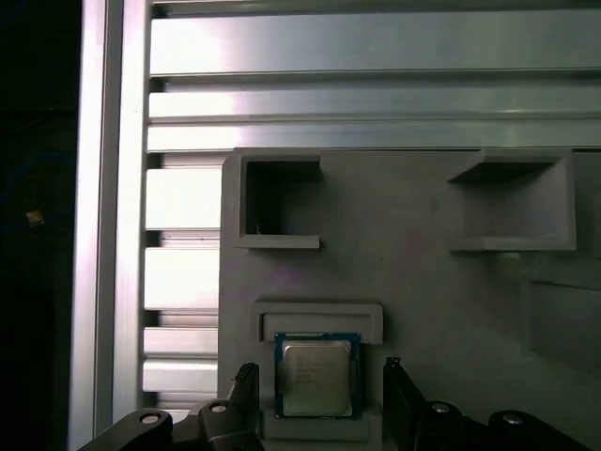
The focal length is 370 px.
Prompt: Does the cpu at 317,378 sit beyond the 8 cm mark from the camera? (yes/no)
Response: Yes

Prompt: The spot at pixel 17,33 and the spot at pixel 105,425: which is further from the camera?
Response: The spot at pixel 17,33

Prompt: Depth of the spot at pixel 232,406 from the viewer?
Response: 11.2 cm

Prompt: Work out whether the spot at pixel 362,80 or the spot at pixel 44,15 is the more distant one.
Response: The spot at pixel 44,15

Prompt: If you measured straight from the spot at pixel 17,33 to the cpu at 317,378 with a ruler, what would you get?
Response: 146.5 cm

